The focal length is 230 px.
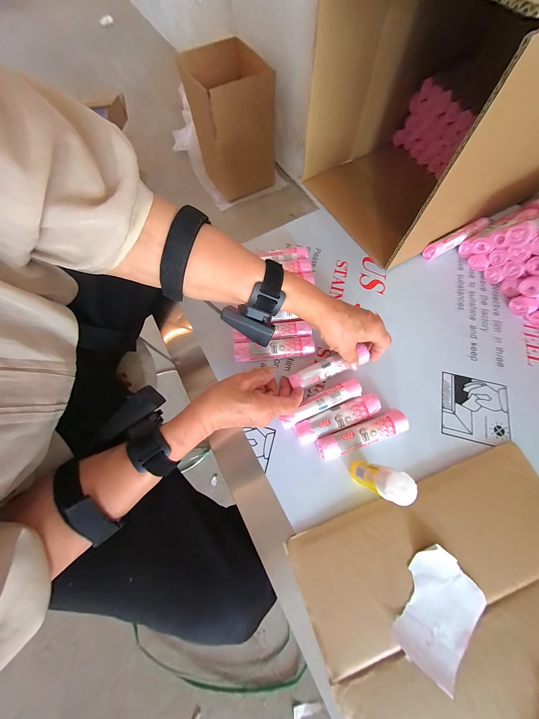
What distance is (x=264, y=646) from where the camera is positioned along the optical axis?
0.574 meters

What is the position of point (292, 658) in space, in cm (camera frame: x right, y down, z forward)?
(5.8, 75.8, 57.8)

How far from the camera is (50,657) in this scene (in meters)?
0.554

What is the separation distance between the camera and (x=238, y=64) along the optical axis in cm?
89.4

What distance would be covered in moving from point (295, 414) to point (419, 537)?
0.204 metres

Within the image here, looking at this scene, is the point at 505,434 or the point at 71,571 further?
the point at 505,434

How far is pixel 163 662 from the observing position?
0.556 meters

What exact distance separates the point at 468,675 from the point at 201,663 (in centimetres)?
66.0

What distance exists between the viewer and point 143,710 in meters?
0.532

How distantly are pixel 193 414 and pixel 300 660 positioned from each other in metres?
0.790

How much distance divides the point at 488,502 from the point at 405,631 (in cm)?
17.8

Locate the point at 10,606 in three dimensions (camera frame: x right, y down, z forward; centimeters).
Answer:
(-19.0, 18.1, 16.7)

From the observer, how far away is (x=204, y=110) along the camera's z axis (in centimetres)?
82.6

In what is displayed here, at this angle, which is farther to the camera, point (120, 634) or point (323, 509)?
point (120, 634)

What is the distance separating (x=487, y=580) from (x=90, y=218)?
0.516m

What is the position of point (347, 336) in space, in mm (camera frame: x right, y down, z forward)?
(93, -28, 271)

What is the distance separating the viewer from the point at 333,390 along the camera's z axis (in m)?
0.318

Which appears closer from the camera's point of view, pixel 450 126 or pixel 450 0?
pixel 450 0

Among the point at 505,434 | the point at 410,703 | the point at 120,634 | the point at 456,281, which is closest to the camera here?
the point at 410,703

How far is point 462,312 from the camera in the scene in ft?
1.253

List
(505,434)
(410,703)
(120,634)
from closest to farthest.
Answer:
(410,703)
(505,434)
(120,634)

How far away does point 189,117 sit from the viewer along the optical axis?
3.932 feet

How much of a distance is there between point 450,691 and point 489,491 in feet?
0.670
